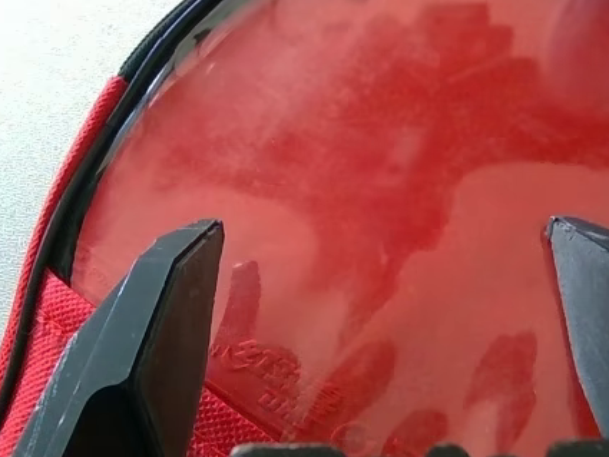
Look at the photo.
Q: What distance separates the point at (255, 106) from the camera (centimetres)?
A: ~15.0 cm
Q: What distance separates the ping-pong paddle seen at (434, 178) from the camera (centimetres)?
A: ~14.2 cm
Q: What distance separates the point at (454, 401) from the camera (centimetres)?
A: ~12.3 cm
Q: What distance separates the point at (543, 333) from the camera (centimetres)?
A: ~12.4 cm
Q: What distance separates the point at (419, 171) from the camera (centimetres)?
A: ~14.3 cm
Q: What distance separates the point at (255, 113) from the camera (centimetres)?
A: ~15.0 cm
